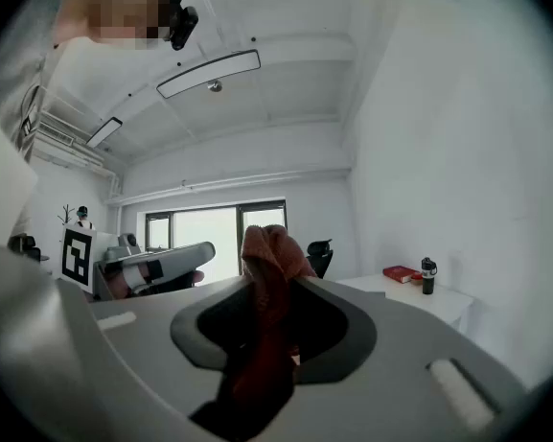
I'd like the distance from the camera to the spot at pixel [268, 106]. Approximately 6.7 ft
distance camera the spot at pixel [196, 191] Approximately 8.1 ft
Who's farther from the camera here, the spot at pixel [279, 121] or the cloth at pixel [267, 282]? The spot at pixel [279, 121]
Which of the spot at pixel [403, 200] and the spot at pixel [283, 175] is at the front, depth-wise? The spot at pixel [403, 200]
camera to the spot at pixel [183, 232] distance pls Approximately 9.8 ft
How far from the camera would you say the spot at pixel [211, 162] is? Approximately 7.8 ft
